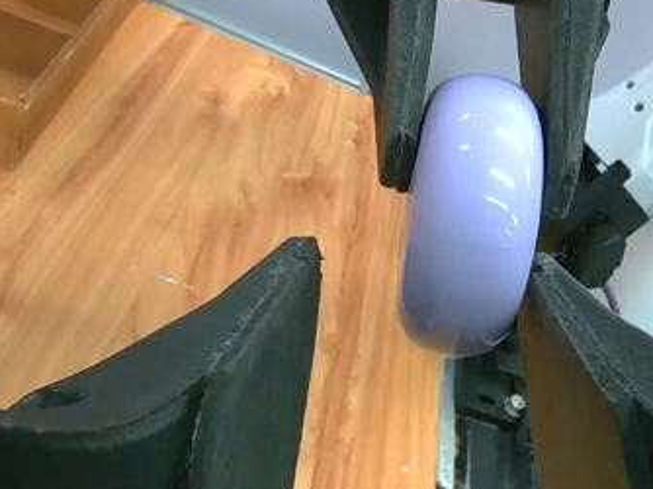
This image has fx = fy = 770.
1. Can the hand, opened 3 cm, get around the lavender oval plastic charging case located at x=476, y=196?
Yes
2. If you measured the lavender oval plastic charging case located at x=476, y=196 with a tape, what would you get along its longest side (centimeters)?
4.4 cm
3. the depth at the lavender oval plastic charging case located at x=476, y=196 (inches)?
4.4 in
